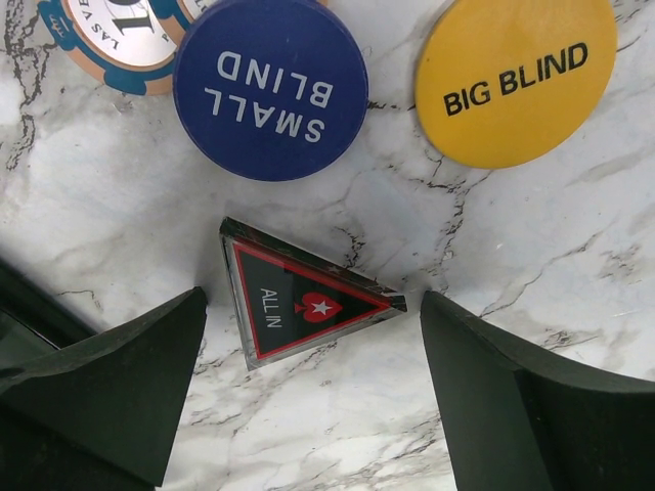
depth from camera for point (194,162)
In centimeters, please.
11.7 cm
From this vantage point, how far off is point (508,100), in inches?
4.0 in
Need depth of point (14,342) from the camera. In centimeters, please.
14.0 cm
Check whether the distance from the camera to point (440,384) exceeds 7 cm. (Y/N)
Y
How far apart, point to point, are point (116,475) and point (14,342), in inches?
3.3 in
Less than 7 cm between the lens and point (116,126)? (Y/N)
N
